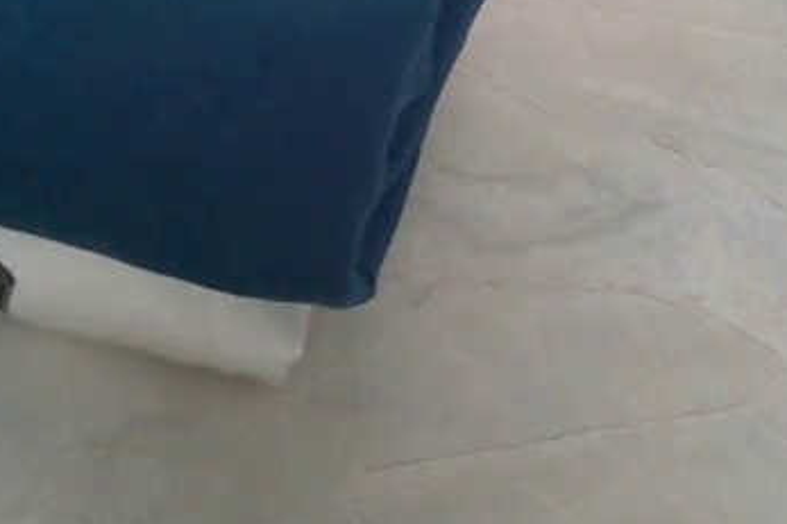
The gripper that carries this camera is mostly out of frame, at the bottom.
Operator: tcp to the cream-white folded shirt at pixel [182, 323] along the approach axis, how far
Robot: about 10.0 centimetres
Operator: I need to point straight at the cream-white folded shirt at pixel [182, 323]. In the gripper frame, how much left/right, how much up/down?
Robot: 5.2 centimetres left, 4.9 centimetres down
